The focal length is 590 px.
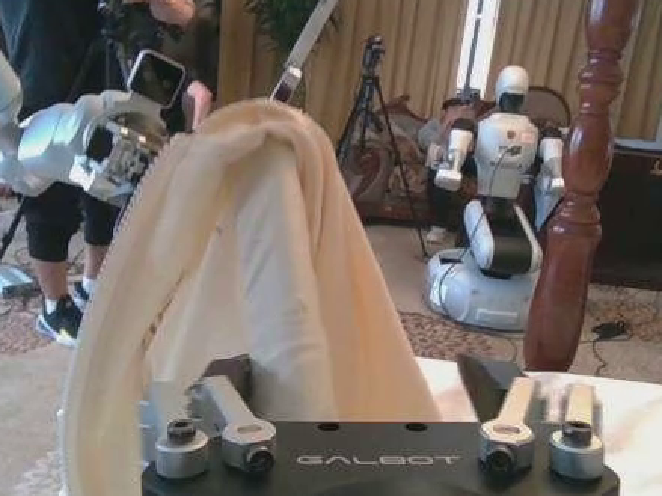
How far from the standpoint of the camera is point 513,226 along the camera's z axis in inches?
104.05

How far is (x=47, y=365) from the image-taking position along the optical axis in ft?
6.303

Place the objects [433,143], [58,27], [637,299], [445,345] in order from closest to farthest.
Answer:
1. [58,27]
2. [445,345]
3. [637,299]
4. [433,143]

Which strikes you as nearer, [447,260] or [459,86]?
[447,260]

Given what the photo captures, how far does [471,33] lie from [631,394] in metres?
4.483

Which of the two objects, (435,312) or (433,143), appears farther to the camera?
(433,143)

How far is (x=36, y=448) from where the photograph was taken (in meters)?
1.530

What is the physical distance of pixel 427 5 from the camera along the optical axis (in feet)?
15.673

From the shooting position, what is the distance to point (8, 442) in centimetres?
154.3

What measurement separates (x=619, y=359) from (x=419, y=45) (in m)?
3.265

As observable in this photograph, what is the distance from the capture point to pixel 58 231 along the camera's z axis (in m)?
2.094

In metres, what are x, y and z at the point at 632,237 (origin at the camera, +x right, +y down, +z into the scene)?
(1.752, -0.062, 3.421)

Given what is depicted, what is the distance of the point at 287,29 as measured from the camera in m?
4.363

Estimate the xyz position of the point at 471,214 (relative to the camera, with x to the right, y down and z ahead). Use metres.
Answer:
(0.655, -0.155, 2.763)

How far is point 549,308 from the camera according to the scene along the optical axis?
3.471 ft

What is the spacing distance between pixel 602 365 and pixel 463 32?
335.4 centimetres

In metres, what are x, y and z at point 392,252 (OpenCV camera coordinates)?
(0.372, 0.027, 3.570)

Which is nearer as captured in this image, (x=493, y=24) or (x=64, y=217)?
(x=64, y=217)

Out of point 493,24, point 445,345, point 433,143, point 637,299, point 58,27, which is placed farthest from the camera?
point 493,24

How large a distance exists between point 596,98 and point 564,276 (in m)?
0.306

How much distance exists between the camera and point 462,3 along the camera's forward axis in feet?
15.691

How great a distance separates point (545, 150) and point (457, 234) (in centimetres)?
131.1

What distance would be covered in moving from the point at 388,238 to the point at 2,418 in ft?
8.528
